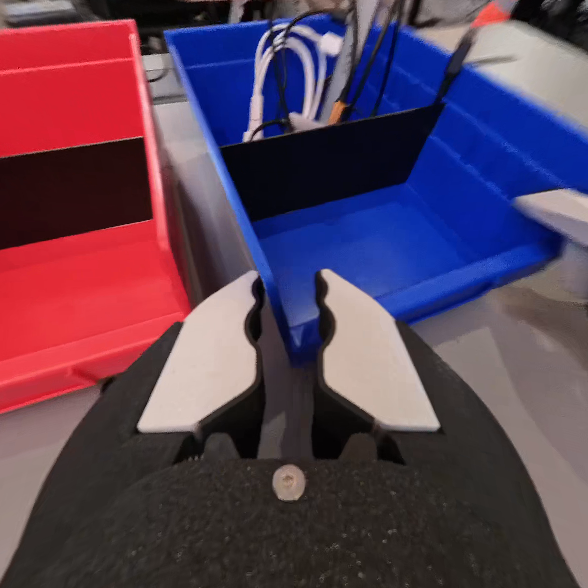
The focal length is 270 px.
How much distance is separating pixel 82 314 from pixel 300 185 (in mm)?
203

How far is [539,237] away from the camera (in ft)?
0.63

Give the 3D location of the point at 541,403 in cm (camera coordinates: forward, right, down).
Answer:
(18.0, 16.5, 7.3)

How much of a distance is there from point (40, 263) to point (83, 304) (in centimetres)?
6.2

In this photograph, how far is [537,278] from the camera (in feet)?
0.77

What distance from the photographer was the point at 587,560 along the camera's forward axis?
140 millimetres

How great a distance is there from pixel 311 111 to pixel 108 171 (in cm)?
20.2

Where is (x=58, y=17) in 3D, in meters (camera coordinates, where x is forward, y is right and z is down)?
(0.310, -0.269, -0.316)

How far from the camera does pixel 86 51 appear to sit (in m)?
0.24

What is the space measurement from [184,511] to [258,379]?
0.105 ft

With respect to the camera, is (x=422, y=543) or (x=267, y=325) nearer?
(x=422, y=543)

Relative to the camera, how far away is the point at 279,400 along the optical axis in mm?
176

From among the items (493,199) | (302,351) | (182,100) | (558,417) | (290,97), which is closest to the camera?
(302,351)

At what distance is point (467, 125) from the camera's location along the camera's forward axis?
0.22 metres

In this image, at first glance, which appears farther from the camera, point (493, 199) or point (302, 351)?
point (493, 199)

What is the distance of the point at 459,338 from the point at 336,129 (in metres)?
0.18

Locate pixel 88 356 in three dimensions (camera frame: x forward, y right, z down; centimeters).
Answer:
(13.4, -10.2, 3.1)

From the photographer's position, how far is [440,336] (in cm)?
20.3

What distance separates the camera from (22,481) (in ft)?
0.49

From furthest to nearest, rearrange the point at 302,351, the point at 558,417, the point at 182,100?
the point at 182,100 > the point at 558,417 > the point at 302,351

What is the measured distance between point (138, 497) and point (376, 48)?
33.0cm

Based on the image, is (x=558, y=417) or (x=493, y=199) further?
(x=493, y=199)

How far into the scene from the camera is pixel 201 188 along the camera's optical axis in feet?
0.94
